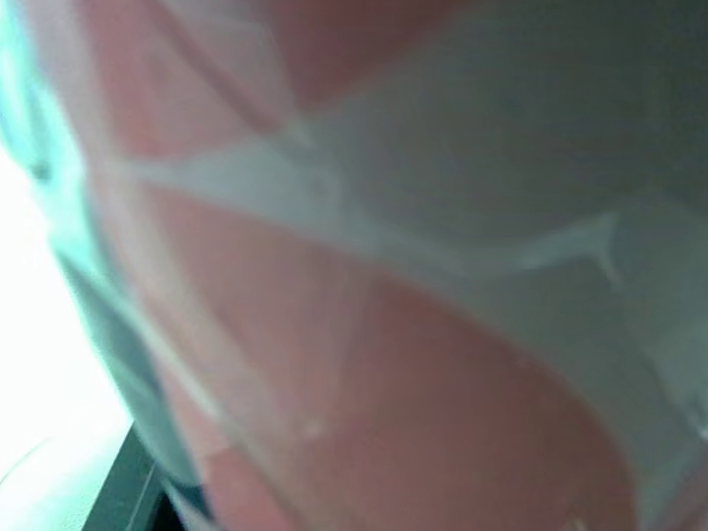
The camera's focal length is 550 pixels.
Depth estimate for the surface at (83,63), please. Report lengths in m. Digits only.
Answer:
0.073
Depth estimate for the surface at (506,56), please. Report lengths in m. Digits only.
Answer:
0.058
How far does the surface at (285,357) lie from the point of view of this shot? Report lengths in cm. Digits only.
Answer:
6.8
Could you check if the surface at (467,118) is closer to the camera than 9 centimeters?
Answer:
Yep
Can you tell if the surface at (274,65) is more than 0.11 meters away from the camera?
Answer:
Nope
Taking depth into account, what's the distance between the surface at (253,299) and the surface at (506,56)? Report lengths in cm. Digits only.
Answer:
4.1
